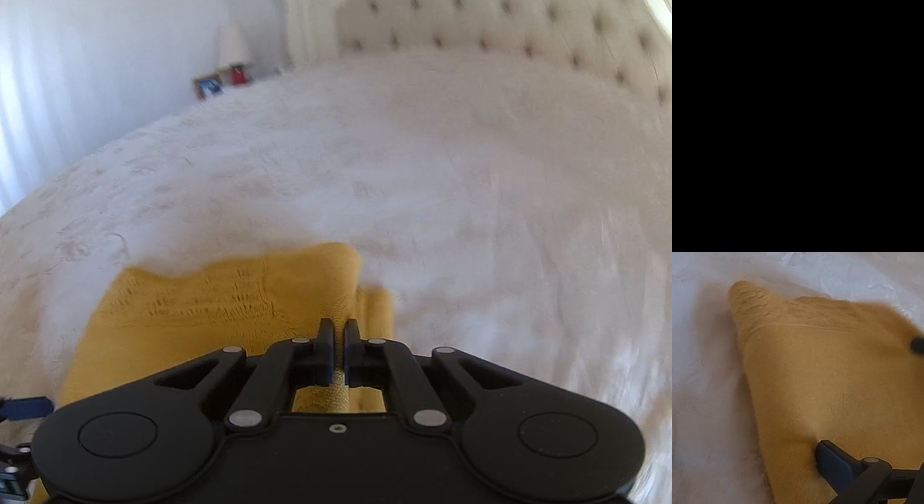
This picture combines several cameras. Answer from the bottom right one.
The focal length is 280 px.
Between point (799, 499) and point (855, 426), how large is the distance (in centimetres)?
6.1

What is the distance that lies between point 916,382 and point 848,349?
2.43 inches

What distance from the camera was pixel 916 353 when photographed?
230 millimetres

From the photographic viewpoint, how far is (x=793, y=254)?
446 millimetres

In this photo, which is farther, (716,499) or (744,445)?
(744,445)

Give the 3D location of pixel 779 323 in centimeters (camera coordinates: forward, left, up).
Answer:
(19.2, 1.2, 3.7)

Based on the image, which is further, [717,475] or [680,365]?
[680,365]

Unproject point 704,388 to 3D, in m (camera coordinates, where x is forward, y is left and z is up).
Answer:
(0.171, 0.060, -0.007)

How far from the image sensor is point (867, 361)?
210mm

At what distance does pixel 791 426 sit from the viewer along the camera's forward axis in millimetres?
145

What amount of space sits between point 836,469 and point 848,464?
0.011 meters

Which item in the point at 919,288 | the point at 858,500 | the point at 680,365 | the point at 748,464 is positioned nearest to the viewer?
the point at 858,500

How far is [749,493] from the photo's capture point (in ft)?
0.440

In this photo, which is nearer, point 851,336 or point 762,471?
point 762,471

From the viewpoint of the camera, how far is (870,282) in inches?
19.52

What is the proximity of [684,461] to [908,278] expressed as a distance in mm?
680

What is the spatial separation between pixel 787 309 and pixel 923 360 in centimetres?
12.3

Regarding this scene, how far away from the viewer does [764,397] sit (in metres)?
0.157

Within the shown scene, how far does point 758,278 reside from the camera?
12.50 inches

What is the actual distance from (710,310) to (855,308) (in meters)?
0.134

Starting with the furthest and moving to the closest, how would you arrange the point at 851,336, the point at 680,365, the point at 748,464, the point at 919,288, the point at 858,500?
the point at 919,288
the point at 851,336
the point at 680,365
the point at 748,464
the point at 858,500

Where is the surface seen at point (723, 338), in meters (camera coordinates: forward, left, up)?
(0.213, 0.058, 0.032)

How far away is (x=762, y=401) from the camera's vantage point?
156 millimetres
